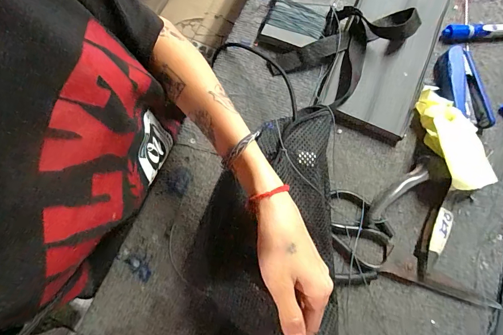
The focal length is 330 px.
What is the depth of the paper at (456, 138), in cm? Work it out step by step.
Endpoints: (423, 87), (485, 186)
Real span ~ 13.9 cm
Span in the image = sqrt((485 - 423)**2 + (186 - 87)**2) = 117 px
Distance = focal length * real span / span in the image = 330 * 13.9 / 117 = 39.2 cm
